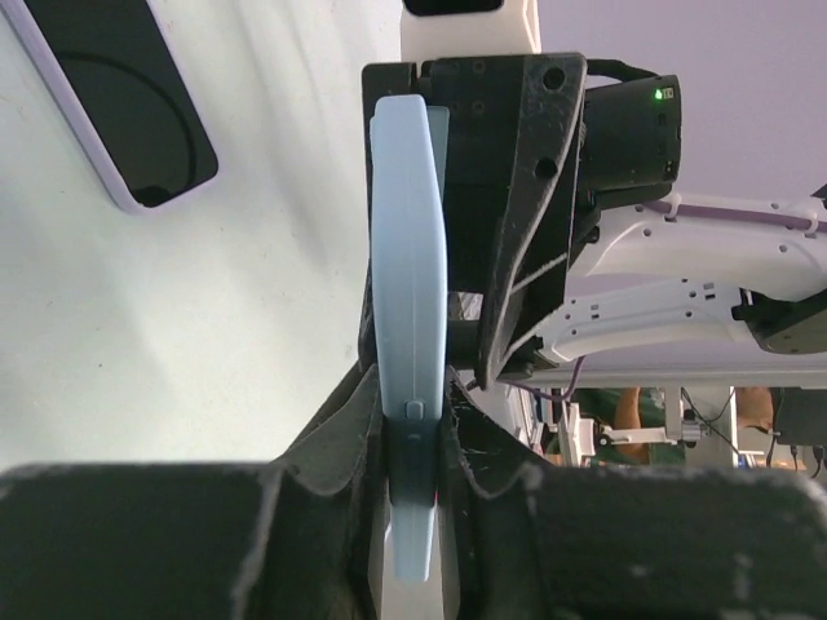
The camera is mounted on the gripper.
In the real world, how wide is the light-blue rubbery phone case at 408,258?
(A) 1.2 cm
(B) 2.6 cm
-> A
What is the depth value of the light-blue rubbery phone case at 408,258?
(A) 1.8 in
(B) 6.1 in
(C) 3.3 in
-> C
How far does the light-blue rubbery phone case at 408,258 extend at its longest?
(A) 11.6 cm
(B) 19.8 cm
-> A
